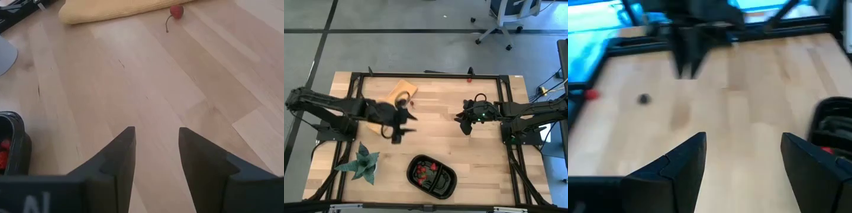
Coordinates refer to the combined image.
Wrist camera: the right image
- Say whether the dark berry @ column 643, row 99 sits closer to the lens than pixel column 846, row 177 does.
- No
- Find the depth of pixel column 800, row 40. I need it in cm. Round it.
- 55 cm
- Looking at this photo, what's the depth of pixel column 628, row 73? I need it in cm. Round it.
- 60 cm
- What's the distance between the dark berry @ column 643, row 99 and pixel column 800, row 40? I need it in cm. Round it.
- 47 cm
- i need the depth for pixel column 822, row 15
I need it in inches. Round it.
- 22 in
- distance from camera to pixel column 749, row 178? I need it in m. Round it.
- 0.34 m
